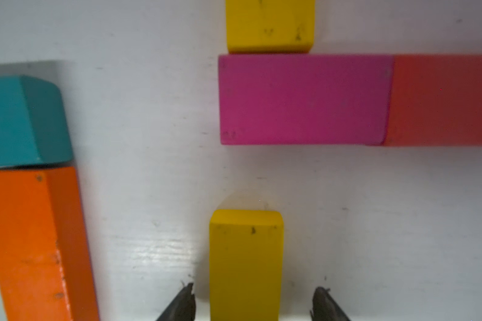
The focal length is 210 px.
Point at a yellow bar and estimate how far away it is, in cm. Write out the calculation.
Position in the image: (244, 233)
Endpoints: (210, 287), (280, 288)
Span in the image = sqrt((280 - 210)^2 + (288 - 287)^2) = 70 px
True span ≈ 3.0 cm
Depth = focal length * true span / span in the image = 210 * 3.0 / 70 = 9.0 cm
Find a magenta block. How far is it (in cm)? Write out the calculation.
Position in the image: (293, 99)
Endpoints: (219, 99), (389, 99)
Span in the image = 389 - 219 = 170 px
True span ≈ 6.0 cm
Depth = focal length * true span / span in the image = 210 * 6.0 / 170 = 7.4 cm
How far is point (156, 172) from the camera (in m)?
0.09
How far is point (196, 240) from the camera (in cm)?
9.8
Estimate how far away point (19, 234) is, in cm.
8.3
